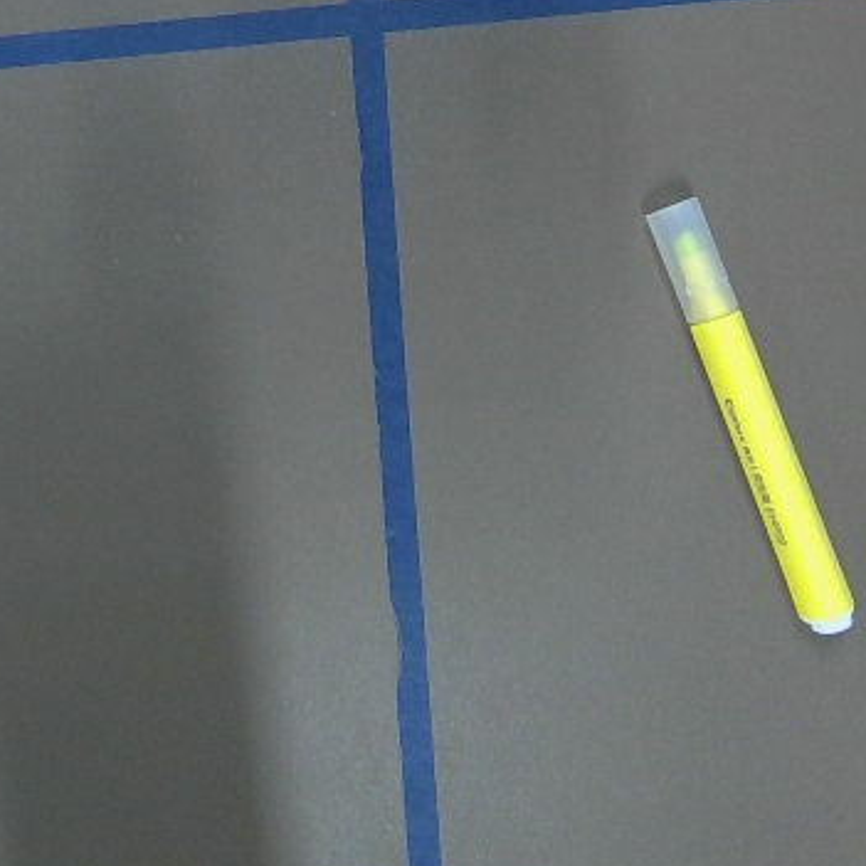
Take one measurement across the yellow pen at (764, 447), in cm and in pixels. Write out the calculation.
Real size ≈ 13.4 cm
Opposite edges: (670, 204), (835, 630)
Size in the image = √((835 − 670)² + (630 − 204)²) = 457 px
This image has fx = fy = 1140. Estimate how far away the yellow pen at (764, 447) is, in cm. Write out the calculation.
Depth = focal length × real size / size in the image = 1140 × 13.4 / 457 = 33.4 cm
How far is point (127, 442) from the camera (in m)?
0.36
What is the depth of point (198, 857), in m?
0.36
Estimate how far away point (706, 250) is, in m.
0.34
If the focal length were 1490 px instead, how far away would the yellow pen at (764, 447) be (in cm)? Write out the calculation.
Depth = focal length × real size / size in the image = 1490 × 13.4 / 457 = 43.7 cm
